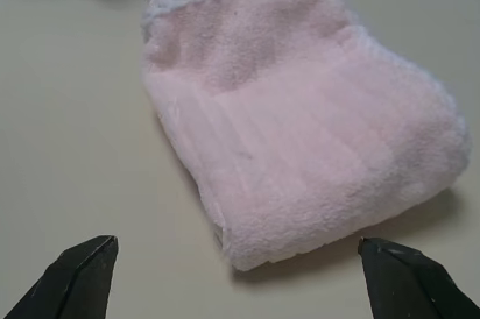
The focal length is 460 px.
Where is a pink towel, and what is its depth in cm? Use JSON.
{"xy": [309, 133], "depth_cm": 21.2}
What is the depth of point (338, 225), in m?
0.19
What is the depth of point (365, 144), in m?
0.20
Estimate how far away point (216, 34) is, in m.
0.25
